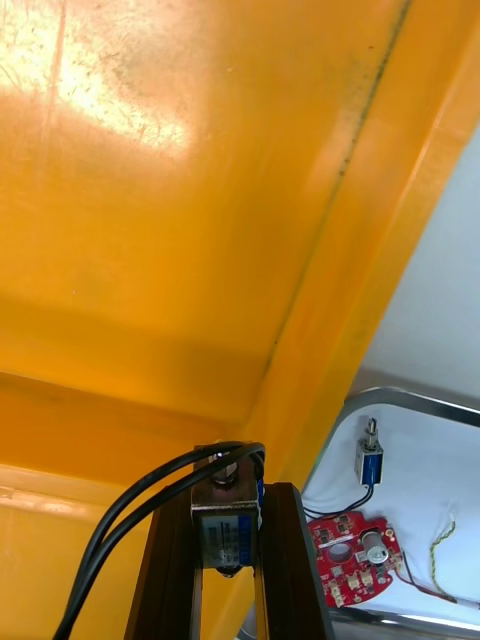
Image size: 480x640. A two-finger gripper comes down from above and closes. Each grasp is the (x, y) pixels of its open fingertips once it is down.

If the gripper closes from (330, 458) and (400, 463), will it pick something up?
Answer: Yes

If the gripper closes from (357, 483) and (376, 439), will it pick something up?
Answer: No

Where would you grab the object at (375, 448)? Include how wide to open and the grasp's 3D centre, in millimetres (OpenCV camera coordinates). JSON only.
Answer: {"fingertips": [[340, 463], [390, 460]], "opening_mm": 37, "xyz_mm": [98, 110, 282]}

